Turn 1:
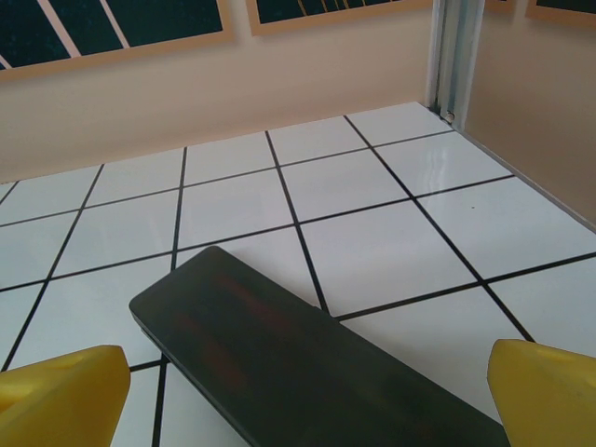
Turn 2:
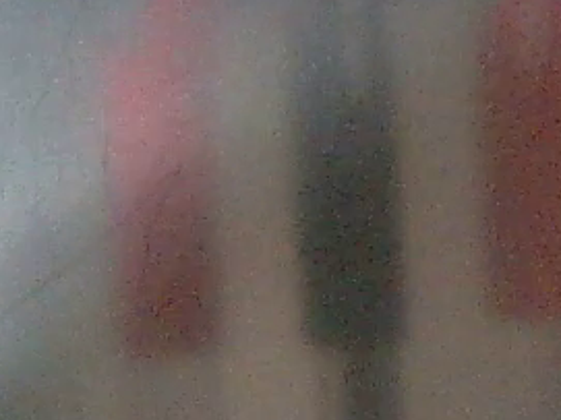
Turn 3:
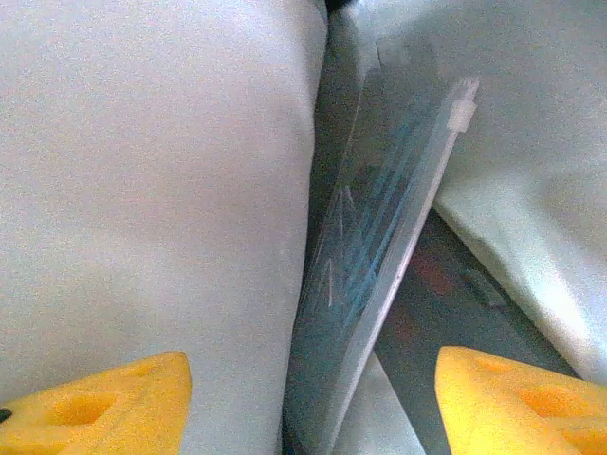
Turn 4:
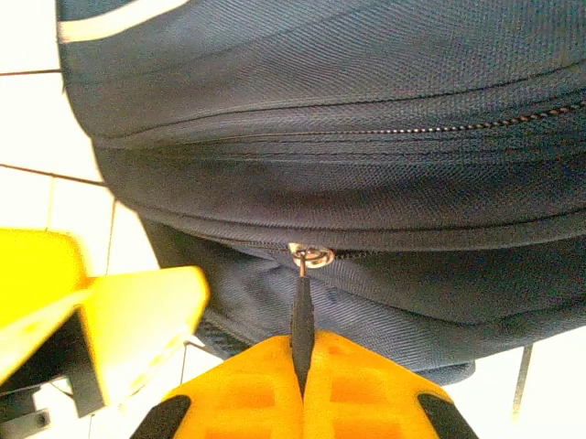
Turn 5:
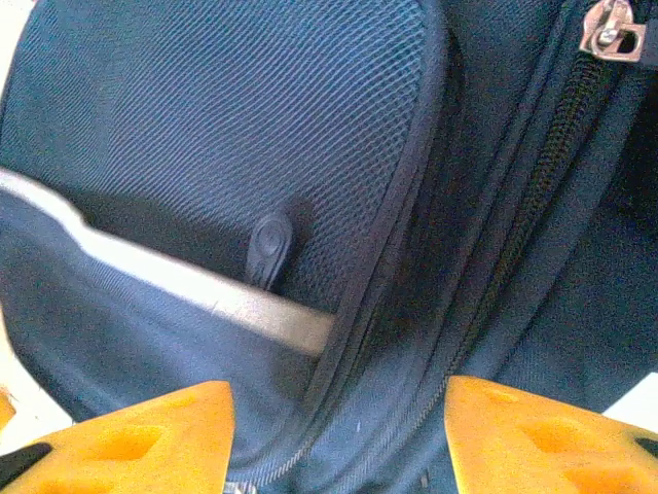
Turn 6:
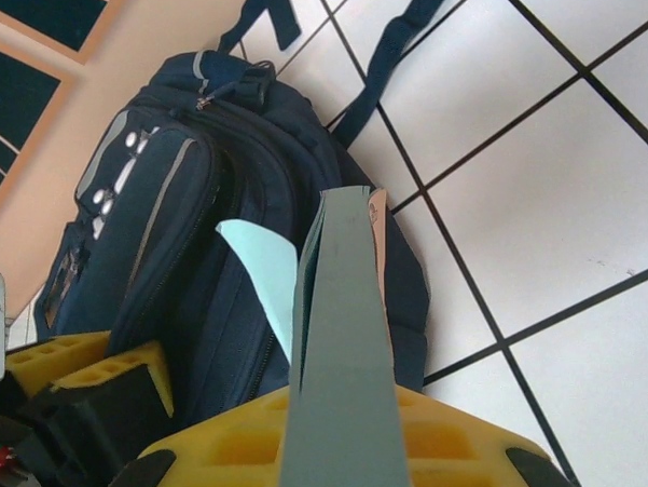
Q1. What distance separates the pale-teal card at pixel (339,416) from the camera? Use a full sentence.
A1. Relative to the camera, the pale-teal card at pixel (339,416) sits at a depth of 5.5cm.

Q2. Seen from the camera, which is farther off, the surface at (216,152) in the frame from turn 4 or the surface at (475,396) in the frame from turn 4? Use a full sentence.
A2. Of the surface at (216,152) in the frame from turn 4 and the surface at (475,396) in the frame from turn 4, the more remote from the camera is the surface at (475,396) in the frame from turn 4.

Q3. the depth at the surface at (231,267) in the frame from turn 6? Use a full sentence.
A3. Relative to the camera, the surface at (231,267) in the frame from turn 6 sits at a depth of 22.5cm.

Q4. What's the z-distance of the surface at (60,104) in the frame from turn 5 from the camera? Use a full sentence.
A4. By my estimate, the surface at (60,104) in the frame from turn 5 is 17.9cm from the camera.

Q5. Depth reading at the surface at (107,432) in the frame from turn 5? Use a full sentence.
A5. The surface at (107,432) in the frame from turn 5 is at a depth of 6.9cm.

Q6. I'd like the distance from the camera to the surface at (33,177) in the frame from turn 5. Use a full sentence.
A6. The camera is separated from the surface at (33,177) in the frame from turn 5 by 18.7cm.

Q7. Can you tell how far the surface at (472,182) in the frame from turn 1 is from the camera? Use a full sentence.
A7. From where the picture was taken, the surface at (472,182) in the frame from turn 1 is about 31.6cm away.

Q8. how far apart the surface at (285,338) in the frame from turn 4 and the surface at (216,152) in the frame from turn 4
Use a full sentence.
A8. The segment joining the surface at (285,338) in the frame from turn 4 and the surface at (216,152) in the frame from turn 4 has a length of 8.7cm.

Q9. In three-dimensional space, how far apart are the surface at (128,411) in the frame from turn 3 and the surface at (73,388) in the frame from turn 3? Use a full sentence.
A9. The estimated distance from the surface at (73,388) in the frame from turn 3 to the surface at (128,411) in the frame from turn 3 is 1.6cm.

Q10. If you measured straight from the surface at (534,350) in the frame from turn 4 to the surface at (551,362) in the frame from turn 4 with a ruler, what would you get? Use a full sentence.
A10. The direct distance between the surface at (534,350) in the frame from turn 4 and the surface at (551,362) in the frame from turn 4 works out to 0.7cm.

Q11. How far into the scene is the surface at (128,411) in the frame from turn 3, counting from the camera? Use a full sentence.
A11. The surface at (128,411) in the frame from turn 3 is at a depth of 6.4cm.

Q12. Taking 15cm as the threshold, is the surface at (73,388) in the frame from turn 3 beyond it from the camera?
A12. no

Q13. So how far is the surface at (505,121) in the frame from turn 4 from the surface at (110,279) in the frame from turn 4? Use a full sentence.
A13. The distance of the surface at (505,121) in the frame from turn 4 from the surface at (110,279) in the frame from turn 4 is about 16.2cm.

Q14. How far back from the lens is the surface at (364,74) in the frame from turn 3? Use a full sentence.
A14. The surface at (364,74) in the frame from turn 3 sits 21.0cm from the camera.

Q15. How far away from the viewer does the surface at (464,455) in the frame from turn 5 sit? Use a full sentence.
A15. The distance from the camera to the surface at (464,455) in the frame from turn 5 is 8.1cm.

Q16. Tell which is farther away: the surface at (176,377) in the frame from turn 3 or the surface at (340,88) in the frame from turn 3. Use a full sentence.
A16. Given the surface at (176,377) in the frame from turn 3 and the surface at (340,88) in the frame from turn 3, the farther one from the lens is the surface at (340,88) in the frame from turn 3.

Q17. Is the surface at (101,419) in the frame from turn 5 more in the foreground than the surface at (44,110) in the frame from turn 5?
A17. yes

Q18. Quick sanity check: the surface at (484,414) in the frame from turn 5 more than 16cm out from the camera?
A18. no

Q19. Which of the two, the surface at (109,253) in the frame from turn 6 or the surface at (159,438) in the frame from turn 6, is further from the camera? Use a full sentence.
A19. Of the surface at (109,253) in the frame from turn 6 and the surface at (159,438) in the frame from turn 6, the more distant from the viewpoint is the surface at (109,253) in the frame from turn 6.

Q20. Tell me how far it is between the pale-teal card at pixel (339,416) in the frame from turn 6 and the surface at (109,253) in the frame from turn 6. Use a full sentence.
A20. The real-world distance between the pale-teal card at pixel (339,416) in the frame from turn 6 and the surface at (109,253) in the frame from turn 6 is approximately 28.8cm.

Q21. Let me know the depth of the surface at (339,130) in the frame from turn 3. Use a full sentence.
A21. Measured from the camera, the surface at (339,130) in the frame from turn 3 is 22.9cm away.

